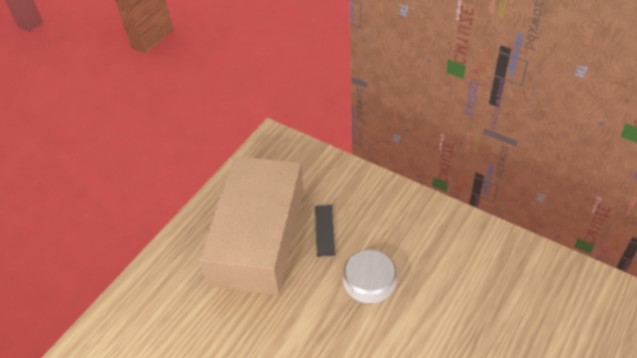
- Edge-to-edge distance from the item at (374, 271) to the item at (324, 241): 1.3 in
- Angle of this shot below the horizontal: 49 deg
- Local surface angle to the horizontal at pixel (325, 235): 0 deg
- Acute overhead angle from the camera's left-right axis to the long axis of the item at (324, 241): 88 deg
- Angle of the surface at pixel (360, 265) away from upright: 90 deg
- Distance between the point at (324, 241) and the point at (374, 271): 4.6 in
